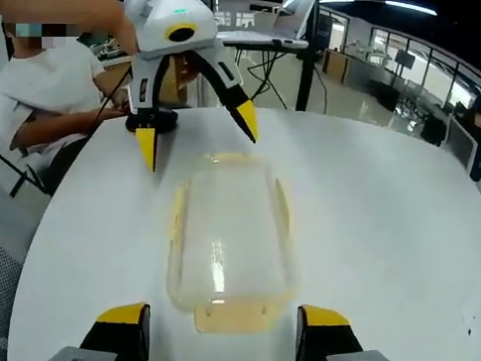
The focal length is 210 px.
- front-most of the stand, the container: The container.
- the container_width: 11.7 cm.
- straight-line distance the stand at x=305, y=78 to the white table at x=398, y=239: 51.6 cm.
